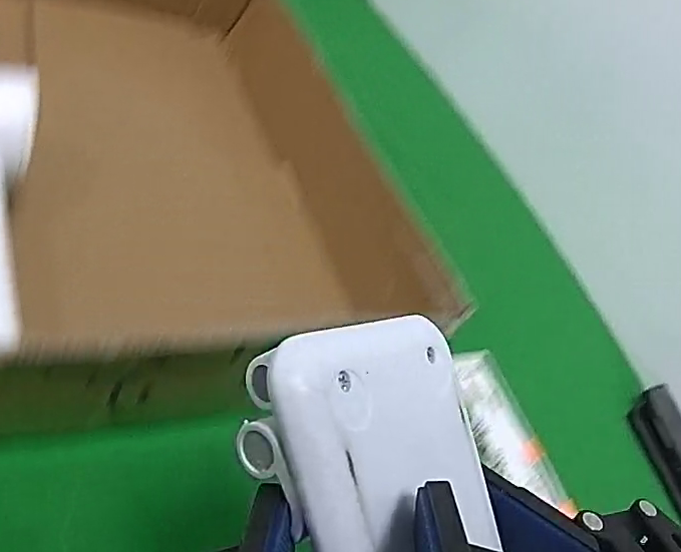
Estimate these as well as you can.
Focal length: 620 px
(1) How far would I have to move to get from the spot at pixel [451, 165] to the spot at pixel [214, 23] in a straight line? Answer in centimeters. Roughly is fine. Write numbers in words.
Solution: Thirty centimetres.
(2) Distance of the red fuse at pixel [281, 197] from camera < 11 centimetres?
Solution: Not in view.
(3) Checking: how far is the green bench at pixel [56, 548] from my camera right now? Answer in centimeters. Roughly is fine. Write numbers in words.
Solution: Nineteen centimetres.
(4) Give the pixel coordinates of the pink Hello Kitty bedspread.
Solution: Not in this picture.
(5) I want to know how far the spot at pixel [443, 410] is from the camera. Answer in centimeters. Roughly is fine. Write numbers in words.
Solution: Fourteen centimetres.
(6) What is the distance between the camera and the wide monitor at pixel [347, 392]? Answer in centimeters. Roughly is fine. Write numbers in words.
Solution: Wide monitor not visible.
